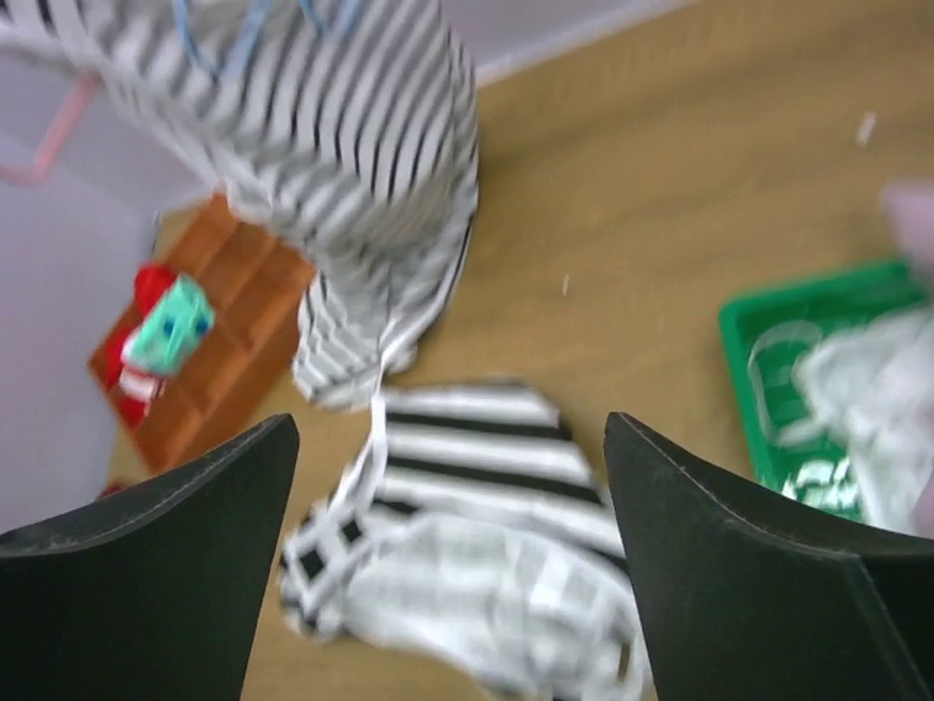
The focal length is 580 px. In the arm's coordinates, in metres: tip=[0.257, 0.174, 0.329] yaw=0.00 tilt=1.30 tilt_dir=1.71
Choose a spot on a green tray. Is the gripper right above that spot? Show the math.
Green tray: pixel (844, 300)
Going straight down, the gripper lands at: (665, 532)
Error right in the image ≈ 0.143 m
Error up in the image ≈ 0.140 m
Image right, in the arm's axes = (cos(yaw), sin(yaw)) = (cos(0.00), sin(0.00)) = (1.000, 0.000)
Image up, in the arm's axes = (-sin(yaw), cos(yaw)) = (0.000, 1.000)
Move = error right × image right + error up × image up = 0.143 × (1.000, 0.000) + 0.140 × (0.000, 1.000) = (0.143, 0.140) m
Goal = tip + move = (0.257, 0.174) + (0.143, 0.140) = (0.400, 0.314) m
Length of the move = √(0.143² + 0.140²) = 0.200 m
Lined up (within 0.02 m)? 0.200 ≥ 0.02, so no
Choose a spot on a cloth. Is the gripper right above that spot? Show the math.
Cloth: pixel (464, 546)
Going straight down, the gripper lands at: (665, 532)
Error right in the image ≈ -0.139 m
Error up in the image ≈ -0.007 m
Image right, in the arm's axes = (cos(yaw), sin(yaw)) = (cos(0.00), sin(0.00)) = (1.000, 0.000)
Image up, in the arm's axes = (-sin(yaw), cos(yaw)) = (0.000, 1.000)
Move = error right × image right + error up × image up = -0.139 × (1.000, 0.000) + (-0.007) × (0.000, 1.000) = (-0.139, -0.007) m
Goal = tip + move = (0.257, 0.174) + (-0.139, -0.007) = (0.118, 0.167) m
Length of the move = √((-0.139)² + (-0.007)²) = 0.139 m
Lined up (within 0.02 m)? 0.139 ≥ 0.02, so no
